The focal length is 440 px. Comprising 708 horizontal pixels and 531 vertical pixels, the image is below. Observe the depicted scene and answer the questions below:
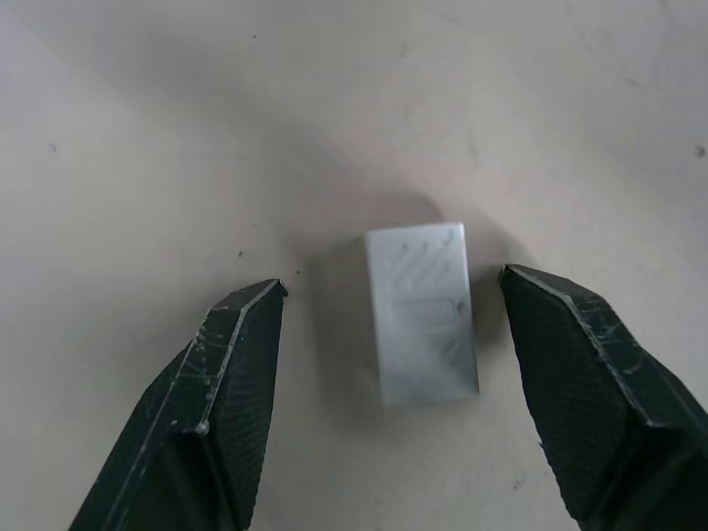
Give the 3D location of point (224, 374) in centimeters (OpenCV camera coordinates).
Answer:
(-1.9, 1.6, 6.4)

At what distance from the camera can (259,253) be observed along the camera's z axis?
4.01 inches

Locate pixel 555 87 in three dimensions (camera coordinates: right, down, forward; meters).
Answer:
(0.047, -0.042, 0.101)

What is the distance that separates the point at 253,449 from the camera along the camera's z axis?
0.254ft

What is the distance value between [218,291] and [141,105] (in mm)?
48

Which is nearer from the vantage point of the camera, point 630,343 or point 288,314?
point 630,343

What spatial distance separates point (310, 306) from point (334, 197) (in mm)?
26

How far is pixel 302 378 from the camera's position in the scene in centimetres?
10.1

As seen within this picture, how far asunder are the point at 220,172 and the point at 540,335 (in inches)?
3.10

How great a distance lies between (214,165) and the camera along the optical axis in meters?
0.102

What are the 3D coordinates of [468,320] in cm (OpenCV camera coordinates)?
(2.2, 1.0, 8.4)

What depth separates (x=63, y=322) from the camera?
10.4 centimetres

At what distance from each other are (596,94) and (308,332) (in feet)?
0.288

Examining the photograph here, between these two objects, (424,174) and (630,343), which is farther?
(424,174)

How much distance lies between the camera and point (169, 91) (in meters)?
0.103

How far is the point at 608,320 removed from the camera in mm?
69

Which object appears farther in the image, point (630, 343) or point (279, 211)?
point (279, 211)

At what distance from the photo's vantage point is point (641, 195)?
3.98 inches

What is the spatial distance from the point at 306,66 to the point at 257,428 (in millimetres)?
80

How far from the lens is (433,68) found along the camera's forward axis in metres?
0.101
